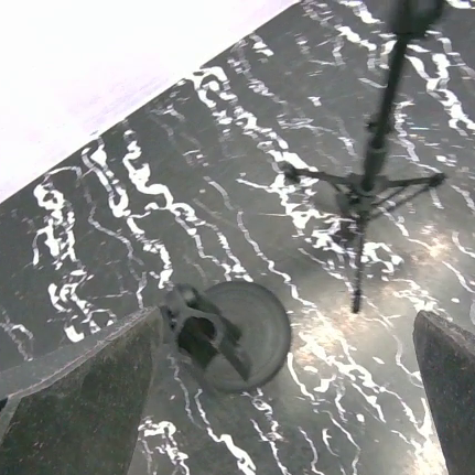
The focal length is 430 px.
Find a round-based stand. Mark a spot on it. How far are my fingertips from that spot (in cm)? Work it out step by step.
Where the fingertips would meet: pixel (287, 320), depth ≈ 14.9 cm
Round-based stand: pixel (246, 337), depth ≈ 43.7 cm
Ahead = object depth - fingertip depth = 43.7 - 14.9 = 28.8 cm
Right of the fingertips ≈ -4.5 cm
Down from the fingertips ≈ 5.2 cm
Distance = √(ahead² + right² + down²) = √(28.8² + (-4.5)² + 5.2²) = 29.6 cm
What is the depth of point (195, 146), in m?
0.515
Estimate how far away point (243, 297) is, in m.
0.451
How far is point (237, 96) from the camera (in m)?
0.528
